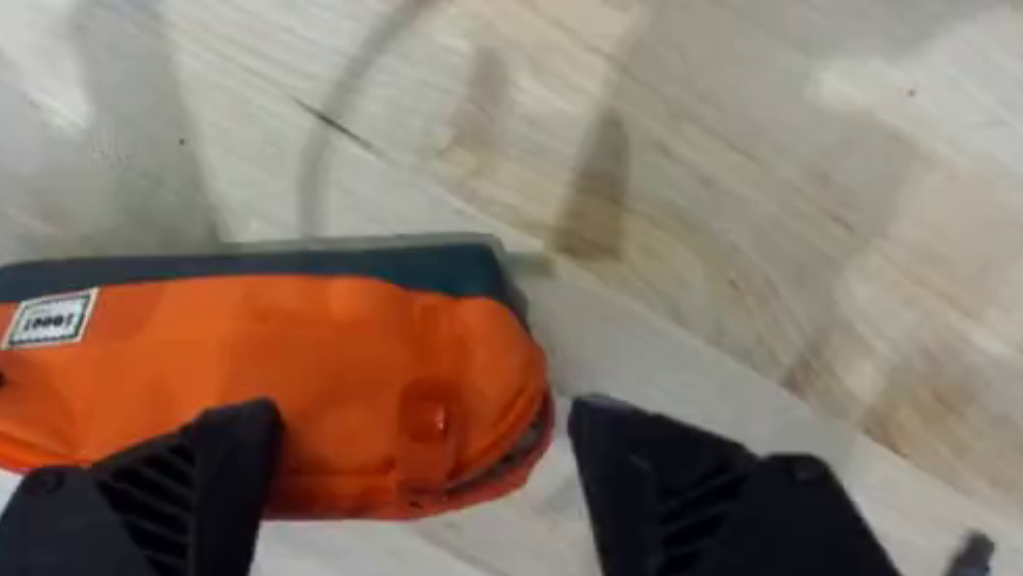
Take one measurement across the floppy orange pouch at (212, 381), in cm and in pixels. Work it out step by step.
Physical size ≈ 17.5 cm
Edges: (2, 386), (545, 375)
Size in the image = √((545 − 2)² + (386 − 375)²) = 543 px
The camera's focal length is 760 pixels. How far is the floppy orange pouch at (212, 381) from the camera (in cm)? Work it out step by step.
Depth = focal length × physical size / size in the image = 760 × 17.5 / 543 = 24.5 cm
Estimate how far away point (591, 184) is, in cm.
25.9
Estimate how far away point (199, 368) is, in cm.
23.2
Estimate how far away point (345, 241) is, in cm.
28.1
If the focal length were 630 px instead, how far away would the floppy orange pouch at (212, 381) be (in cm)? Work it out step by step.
Depth = focal length × physical size / size in the image = 630 × 17.5 / 543 = 20.3 cm
